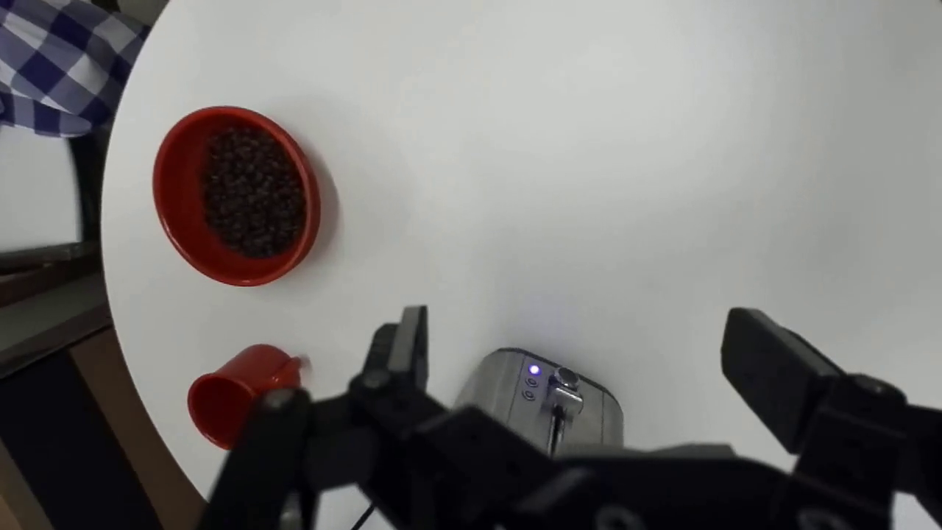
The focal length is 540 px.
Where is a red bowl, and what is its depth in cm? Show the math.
Position in the image: (233, 269)
Edges: (182, 119), (288, 270)
Size in pixels = √((288 - 182)² + (270 - 119)²) = 184 px
Physical size ≈ 17.5 cm
Depth = focal length × physical size / size in pixels = 540 × 17.5 / 184 = 51.4 cm
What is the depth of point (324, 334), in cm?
60.0
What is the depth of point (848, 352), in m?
0.466
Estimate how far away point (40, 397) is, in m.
0.914
